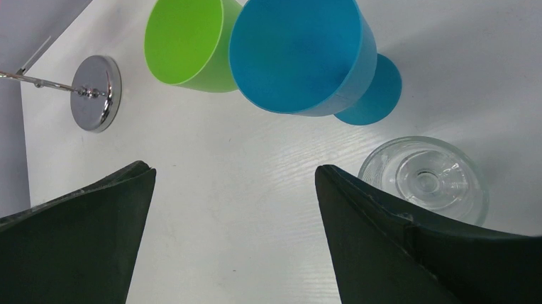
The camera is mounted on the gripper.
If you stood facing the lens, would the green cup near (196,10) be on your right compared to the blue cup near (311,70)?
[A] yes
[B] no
[A] yes
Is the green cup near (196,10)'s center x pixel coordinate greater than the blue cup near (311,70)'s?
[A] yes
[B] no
[B] no
